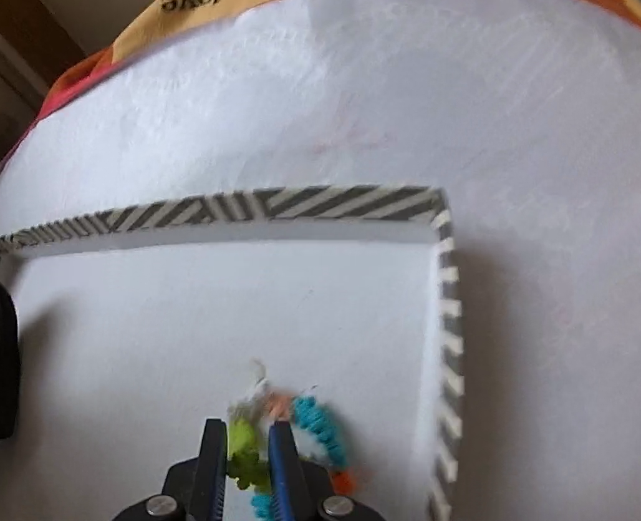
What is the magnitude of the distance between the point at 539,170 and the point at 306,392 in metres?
0.165

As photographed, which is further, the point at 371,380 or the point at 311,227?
the point at 311,227

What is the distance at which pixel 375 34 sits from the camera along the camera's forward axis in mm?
202

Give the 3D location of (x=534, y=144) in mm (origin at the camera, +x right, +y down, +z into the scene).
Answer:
(119, -67, 180)

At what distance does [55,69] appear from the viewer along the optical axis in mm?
501

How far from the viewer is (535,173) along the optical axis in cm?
17.8

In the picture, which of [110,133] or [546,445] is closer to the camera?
[546,445]

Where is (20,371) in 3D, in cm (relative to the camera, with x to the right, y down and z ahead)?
(-19.4, 6.6, 18.4)

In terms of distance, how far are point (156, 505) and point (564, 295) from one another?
17.6 cm

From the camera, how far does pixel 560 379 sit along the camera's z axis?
0.131m

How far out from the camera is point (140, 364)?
17.1 centimetres

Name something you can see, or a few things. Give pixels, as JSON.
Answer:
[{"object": "beaded bracelet", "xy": [309, 425]}]

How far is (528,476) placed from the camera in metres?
0.114

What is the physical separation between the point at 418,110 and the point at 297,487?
0.611 ft

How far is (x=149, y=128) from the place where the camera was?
0.776 feet

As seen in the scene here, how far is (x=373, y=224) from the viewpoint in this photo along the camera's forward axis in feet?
0.564

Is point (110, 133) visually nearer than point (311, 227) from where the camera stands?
No

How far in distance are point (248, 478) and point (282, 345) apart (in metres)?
0.063
